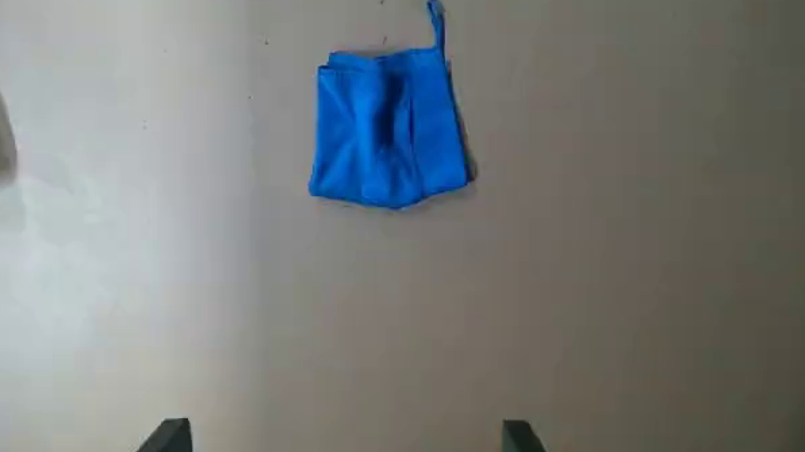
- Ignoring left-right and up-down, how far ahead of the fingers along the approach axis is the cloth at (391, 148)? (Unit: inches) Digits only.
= 15.4
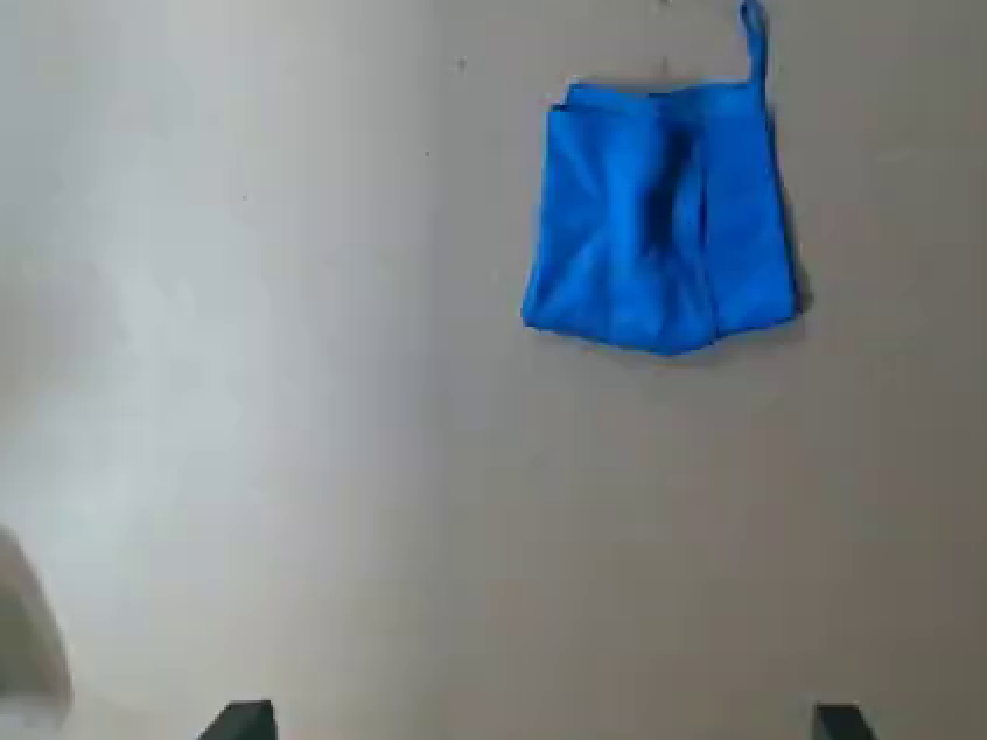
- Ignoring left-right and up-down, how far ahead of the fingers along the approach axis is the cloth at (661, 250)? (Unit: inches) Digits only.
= 15.4
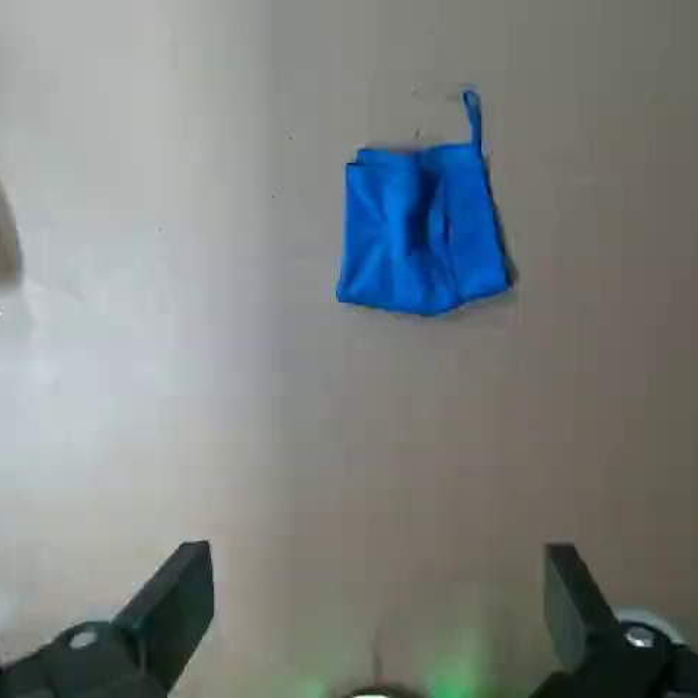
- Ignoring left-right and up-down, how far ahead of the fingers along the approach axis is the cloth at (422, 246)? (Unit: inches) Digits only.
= 15.4
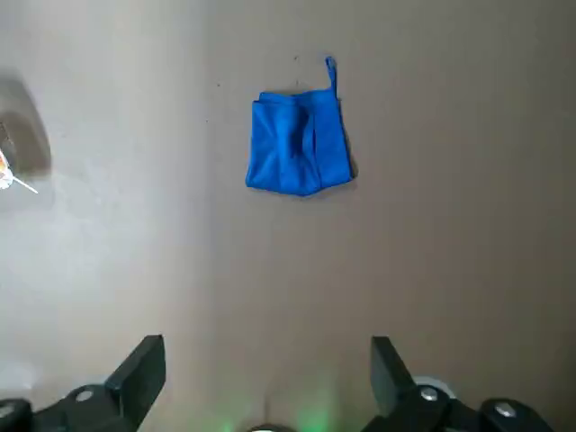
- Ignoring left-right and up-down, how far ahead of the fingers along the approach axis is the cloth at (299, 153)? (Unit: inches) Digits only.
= 15.4
